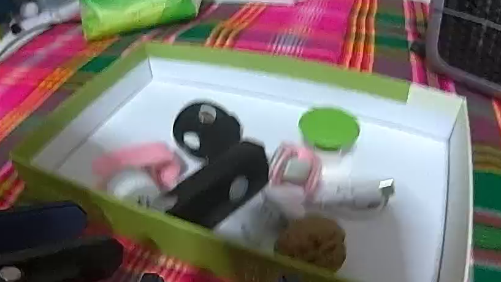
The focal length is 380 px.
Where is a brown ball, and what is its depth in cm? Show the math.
Location: (310, 241)
Edge pixels: (281, 228), (346, 251)
Span in the image = √((346 - 281)² + (251 - 228)²) = 69 px
Physical span ≈ 3.0 cm
Distance = focal length · physical span / span in the image = 380 · 3.0 / 69 = 16.5 cm
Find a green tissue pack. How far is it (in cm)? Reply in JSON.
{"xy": [140, 5], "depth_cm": 37.9}
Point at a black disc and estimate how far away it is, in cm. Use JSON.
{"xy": [205, 128], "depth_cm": 22.2}
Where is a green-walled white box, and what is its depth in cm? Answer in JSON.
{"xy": [195, 235], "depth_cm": 15.1}
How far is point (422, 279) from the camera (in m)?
0.155
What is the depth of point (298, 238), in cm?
15.3
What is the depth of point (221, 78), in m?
0.273
